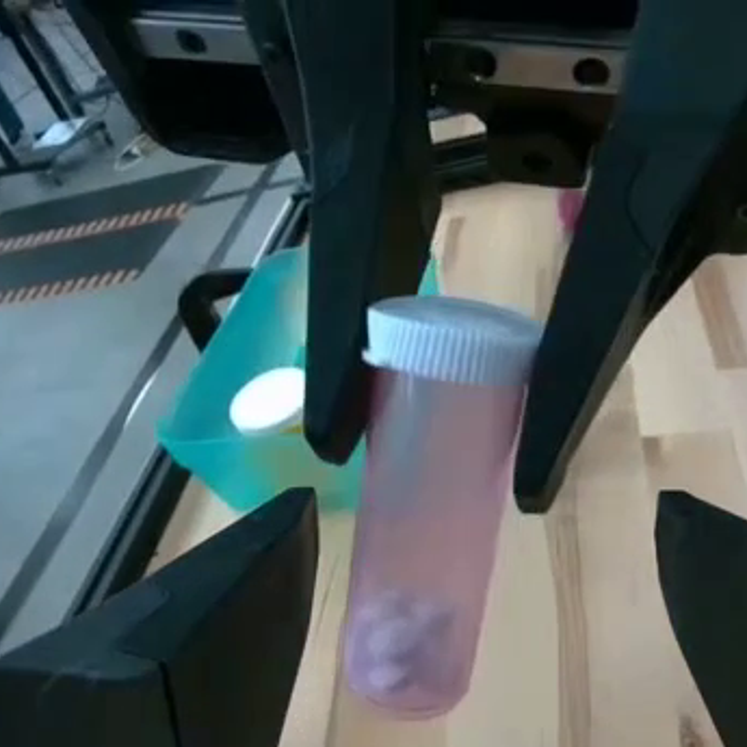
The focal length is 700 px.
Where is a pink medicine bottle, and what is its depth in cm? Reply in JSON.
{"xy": [449, 354], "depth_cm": 8.8}
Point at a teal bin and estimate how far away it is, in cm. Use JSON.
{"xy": [247, 466], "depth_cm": 36.3}
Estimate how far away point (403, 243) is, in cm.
11.1
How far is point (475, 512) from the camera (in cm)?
9.7
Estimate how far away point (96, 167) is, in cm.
384.9
